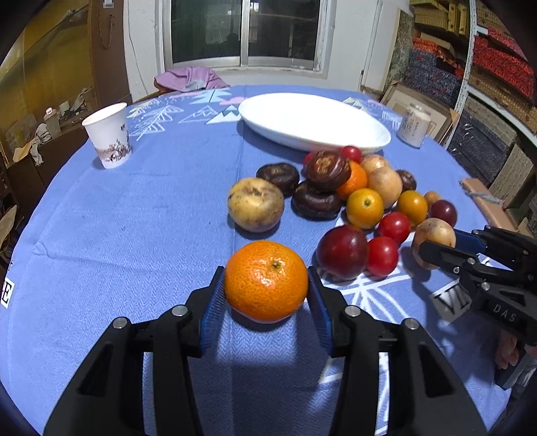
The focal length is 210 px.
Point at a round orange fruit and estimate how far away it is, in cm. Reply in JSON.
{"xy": [265, 279], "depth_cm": 9.5}
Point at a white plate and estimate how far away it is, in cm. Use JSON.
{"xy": [302, 121], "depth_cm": 33.7}
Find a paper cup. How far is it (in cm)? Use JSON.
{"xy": [105, 126], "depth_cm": 18.9}
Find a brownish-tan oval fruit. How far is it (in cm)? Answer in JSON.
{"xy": [383, 180], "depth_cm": 17.8}
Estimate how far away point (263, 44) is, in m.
1.041
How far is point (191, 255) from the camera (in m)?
0.153
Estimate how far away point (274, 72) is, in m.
1.134
